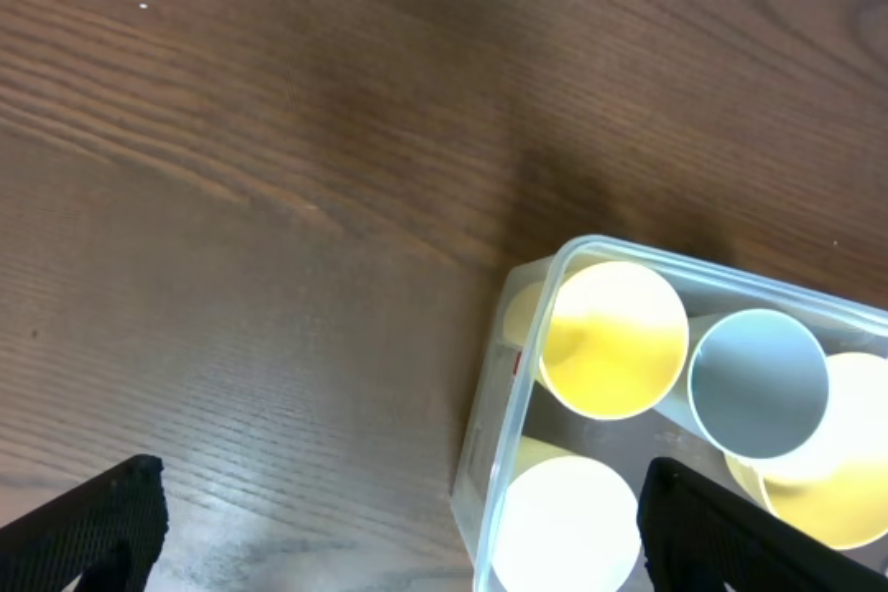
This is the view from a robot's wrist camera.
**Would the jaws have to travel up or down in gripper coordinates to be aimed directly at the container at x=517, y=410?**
To aim directly at the container at x=517, y=410, the end effector must shift, in its own frame, down.

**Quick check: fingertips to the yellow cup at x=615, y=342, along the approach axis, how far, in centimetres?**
Roughly 19.2 centimetres.

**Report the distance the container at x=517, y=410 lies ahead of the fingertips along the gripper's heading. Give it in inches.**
Close to 4.9 inches.

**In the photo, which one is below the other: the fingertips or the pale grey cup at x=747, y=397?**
The fingertips appear below the pale grey cup at x=747, y=397 in the photo.

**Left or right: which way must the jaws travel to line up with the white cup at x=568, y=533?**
Right.

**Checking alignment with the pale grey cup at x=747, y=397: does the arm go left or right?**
I'd say right.

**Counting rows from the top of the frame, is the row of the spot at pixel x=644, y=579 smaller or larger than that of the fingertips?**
The row number is larger for the spot at pixel x=644, y=579.

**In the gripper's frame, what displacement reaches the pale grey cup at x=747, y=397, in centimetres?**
It's 19.6 centimetres right, 10.8 centimetres down and 17.1 centimetres forward.

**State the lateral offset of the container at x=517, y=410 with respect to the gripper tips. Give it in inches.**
Roughly 2.2 inches right for the container at x=517, y=410.

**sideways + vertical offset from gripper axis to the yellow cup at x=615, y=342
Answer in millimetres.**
The alignment correction needed for the yellow cup at x=615, y=342 in gripper coordinates is 126 millimetres right and 86 millimetres down.

